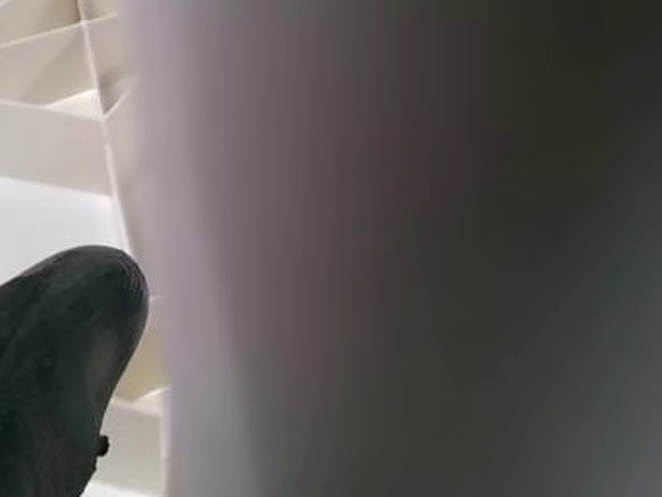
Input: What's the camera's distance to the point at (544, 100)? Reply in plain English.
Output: The depth is 8.7 cm.
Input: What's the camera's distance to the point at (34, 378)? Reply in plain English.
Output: The depth is 6.6 cm.
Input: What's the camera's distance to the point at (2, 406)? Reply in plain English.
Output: The depth is 6.1 cm.
